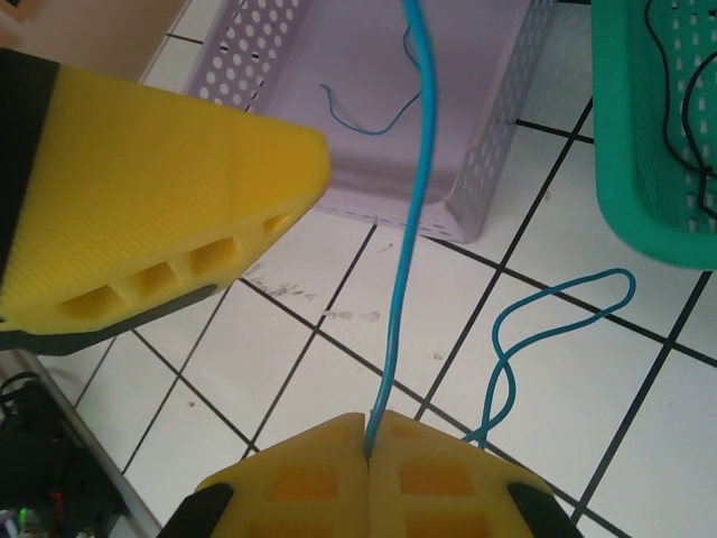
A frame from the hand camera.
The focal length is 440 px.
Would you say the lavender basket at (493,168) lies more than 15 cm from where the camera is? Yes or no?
yes

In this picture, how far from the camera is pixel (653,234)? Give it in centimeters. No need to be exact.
Its depth is about 16 cm.

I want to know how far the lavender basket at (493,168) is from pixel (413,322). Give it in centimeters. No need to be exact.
It comes to 11 cm.

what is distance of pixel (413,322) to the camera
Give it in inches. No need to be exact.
It's 12 in away.

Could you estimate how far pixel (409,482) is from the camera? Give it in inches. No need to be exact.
3 in, roughly.

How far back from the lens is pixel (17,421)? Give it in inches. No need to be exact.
Estimated at 17 in.

